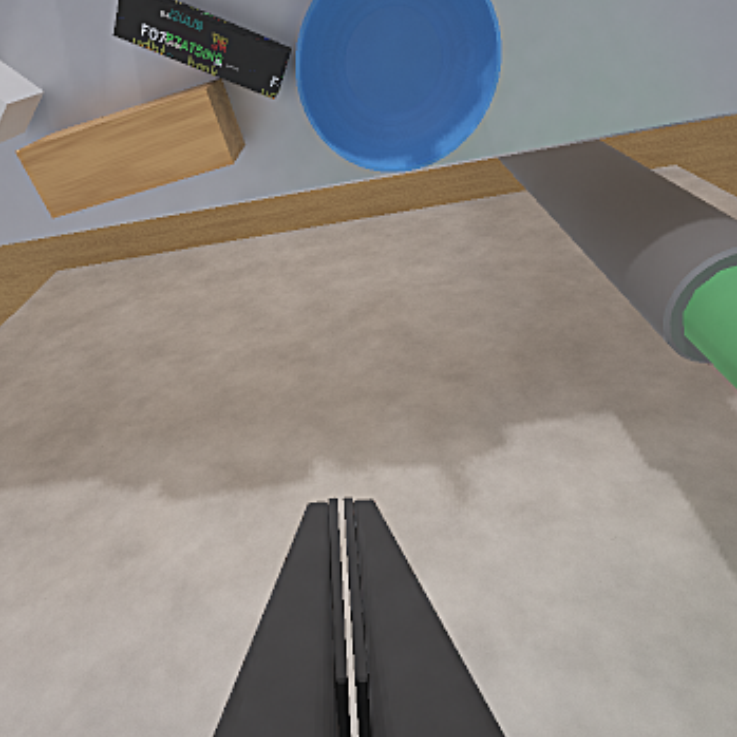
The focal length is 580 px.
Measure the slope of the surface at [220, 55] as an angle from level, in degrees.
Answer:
about 0°
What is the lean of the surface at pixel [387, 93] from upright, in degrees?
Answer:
about 90°
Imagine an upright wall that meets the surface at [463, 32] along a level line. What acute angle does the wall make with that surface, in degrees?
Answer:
about 46°
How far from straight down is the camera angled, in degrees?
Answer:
about 34°
